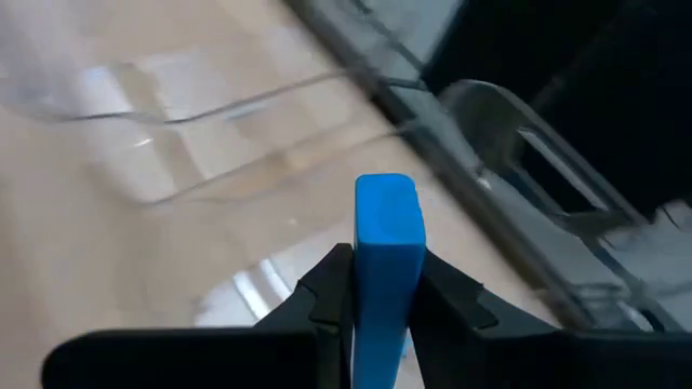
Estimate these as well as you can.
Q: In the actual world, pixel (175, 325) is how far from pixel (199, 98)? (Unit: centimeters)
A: About 20 cm.
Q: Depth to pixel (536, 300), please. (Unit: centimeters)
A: Maybe 29 cm.
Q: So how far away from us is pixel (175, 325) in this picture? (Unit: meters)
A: The depth is 0.22 m.
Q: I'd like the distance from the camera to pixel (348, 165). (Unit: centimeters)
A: I'd say 32 cm.
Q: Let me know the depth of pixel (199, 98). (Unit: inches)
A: About 13 in.
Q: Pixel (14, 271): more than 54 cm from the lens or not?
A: no
